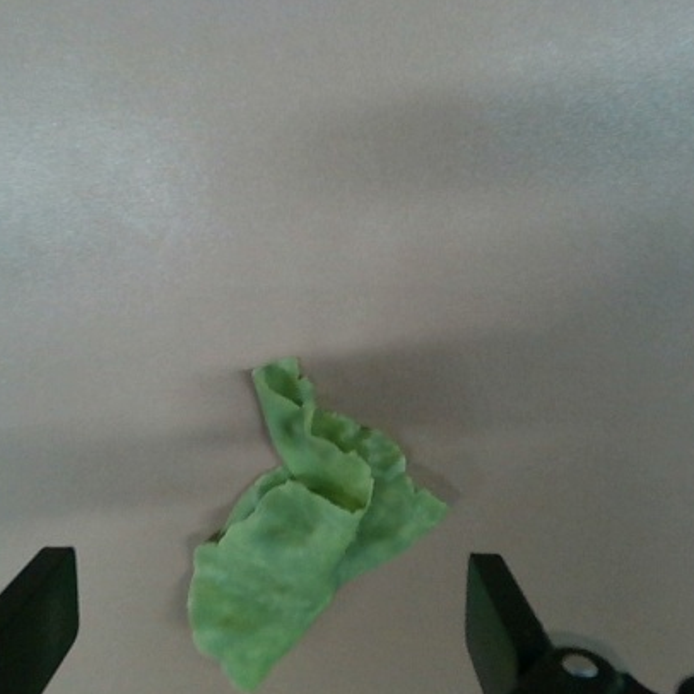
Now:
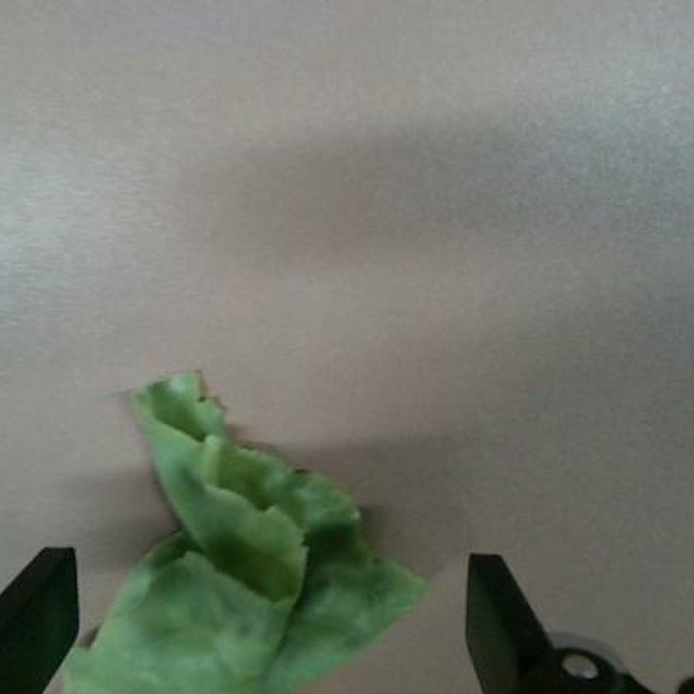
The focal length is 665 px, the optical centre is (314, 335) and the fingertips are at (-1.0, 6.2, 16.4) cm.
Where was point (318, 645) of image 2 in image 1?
[374, 545]
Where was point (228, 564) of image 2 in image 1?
[317, 488]
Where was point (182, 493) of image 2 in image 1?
[285, 439]
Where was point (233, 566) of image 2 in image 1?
[320, 489]
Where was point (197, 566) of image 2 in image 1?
[294, 490]
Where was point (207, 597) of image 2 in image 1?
[302, 509]
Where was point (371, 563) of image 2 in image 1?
[413, 491]
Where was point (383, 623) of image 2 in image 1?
[418, 532]
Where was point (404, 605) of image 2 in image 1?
[432, 521]
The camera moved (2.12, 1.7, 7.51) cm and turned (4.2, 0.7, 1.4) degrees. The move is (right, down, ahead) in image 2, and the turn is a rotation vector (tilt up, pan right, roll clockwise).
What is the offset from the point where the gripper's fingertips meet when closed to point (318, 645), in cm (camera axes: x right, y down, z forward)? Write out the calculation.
Match in image 1: (374, 545)
Lens distortion: small
Corrected for the turn = (374, 545) rotated by (-4.2, -0.7, -1.4) degrees = (373, 598)
Shift in x = 373 - 318 = 55 px
Pixels from centre = 373 - 314 = 59 px
Depth = (focal length · move right - pixels from centre · move ahead) / shift = (665 · 2.12 - 59 · 7.51) / 55 = (1409.8 - 443.09) / 55 = 966.71 / 55 = 17.6 cm
Right of the camera = (x - centre x) · depth / focal length = (318 - 314) · 17.6 / 665 = 0.1 cm
Down from the camera = (y - centre y) · depth / focal length = (645 - 335) · 17.6 / 665 = 8.2 cm
From the fingertips = (right, down, depth) - fingertips = (0.1, 8.2, 17.6) - (-1.0, 6.2, 16.4) = (1.1, 2.0, 1.2) cm
Between the fingers? no
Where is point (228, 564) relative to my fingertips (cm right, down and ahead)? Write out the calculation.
Match in image 1: (317, 488)
Lens distortion: small
Corrected for the turn = (317, 488) rotated by (-4.2, -0.7, -1.4) degrees = (313, 540)
Shift in x = 313 - 228 = 85 px
Pixels from centre = 313 - 314 = -1 px
Depth = (focal length · move right - pixels from centre · move ahead) / shift = (665 · 2.12 - (-1) · 7.51) / 85 = (1409.8 - (-7.51)) / 85 = 1417.31 / 85 = 16.7 cm
Right of the camera = (x - centre x) · depth / focal length = (228 - 314) · 16.7 / 665 = -2.2 cm
Down from the camera = (y - centre y) · depth / focal length = (564 - 335) · 16.7 / 665 = 5.8 cm
From the fingertips = (right, down, depth) - fingertips = (-2.2, 5.8, 16.7) - (-1.0, 6.2, 16.4) = (-1.2, -0.4, 0.3) cm
Between the fingers? yes
